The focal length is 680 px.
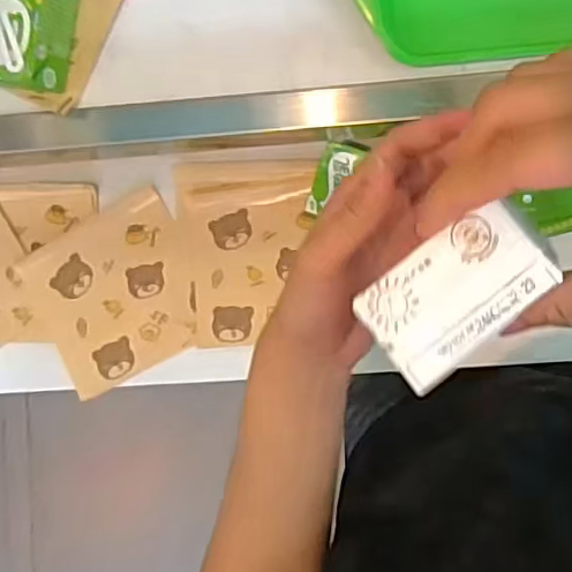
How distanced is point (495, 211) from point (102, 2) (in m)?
0.403

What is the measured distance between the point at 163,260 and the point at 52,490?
116.6 cm

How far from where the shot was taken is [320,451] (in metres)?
0.369

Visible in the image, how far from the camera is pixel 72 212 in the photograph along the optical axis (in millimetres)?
661

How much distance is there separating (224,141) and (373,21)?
0.213 m

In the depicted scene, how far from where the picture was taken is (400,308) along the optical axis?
0.767ft

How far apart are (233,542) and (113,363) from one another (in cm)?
31.4

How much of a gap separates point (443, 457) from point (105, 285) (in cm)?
37.5

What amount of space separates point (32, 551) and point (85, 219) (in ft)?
3.962

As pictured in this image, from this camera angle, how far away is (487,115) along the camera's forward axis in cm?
21.2

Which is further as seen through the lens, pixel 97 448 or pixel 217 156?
pixel 97 448

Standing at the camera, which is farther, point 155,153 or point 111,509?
point 111,509

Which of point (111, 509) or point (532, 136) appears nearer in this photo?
point (532, 136)

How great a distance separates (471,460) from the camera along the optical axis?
0.374 metres

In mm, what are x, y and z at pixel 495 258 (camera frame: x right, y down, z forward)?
(71, -9, 221)

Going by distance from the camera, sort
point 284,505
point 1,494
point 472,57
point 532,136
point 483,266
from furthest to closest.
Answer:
point 1,494 > point 472,57 > point 284,505 > point 483,266 > point 532,136

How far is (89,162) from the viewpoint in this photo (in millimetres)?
650

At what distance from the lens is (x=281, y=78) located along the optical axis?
19.11 inches

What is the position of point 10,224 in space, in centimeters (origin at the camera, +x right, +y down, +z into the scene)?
(-24.8, -6.1, 67.0)

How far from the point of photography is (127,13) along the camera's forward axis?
20.07 inches

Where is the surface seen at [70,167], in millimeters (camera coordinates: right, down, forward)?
(-192, -112, 651)

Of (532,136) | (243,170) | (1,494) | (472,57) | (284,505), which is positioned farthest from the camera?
(1,494)

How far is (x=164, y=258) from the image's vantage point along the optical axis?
0.638 metres
